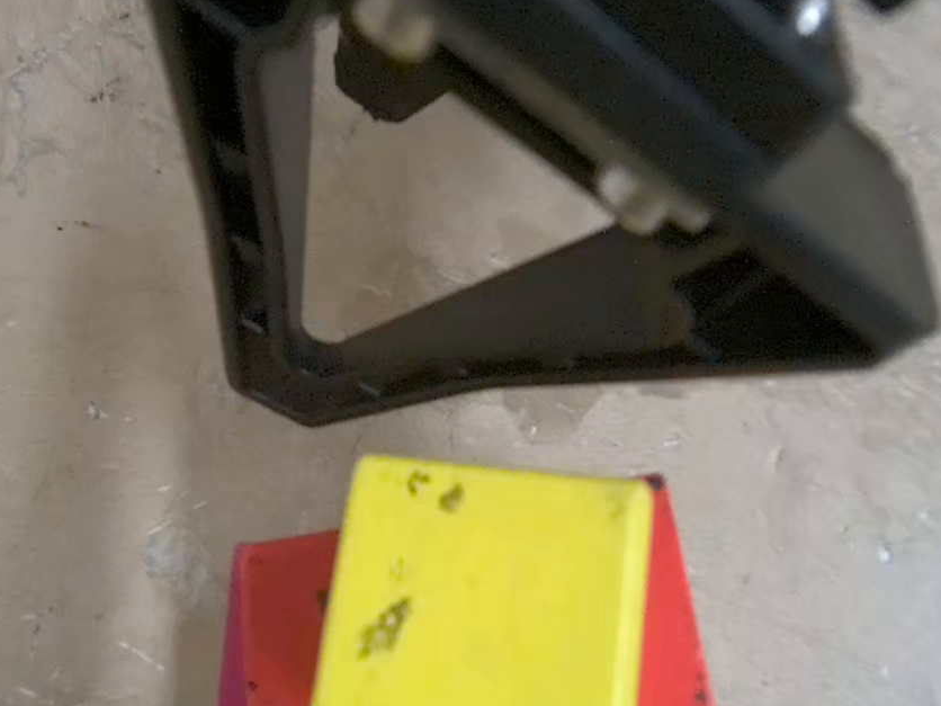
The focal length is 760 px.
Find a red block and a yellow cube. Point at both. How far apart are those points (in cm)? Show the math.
Red block: at (271, 620), depth ≈ 10.5 cm
Yellow cube: at (481, 644), depth ≈ 6.8 cm
Difference in the image plane ≈ 2.7 cm
Depth difference = 10.5 − 6.8 = 3.7 cm
Total distance = √(difference in the image plane² + depth difference²) = √(2.7² + 3.7²) = 4.6 cm
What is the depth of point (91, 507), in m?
0.17
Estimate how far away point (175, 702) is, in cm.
15.2
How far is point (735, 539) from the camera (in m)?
0.14
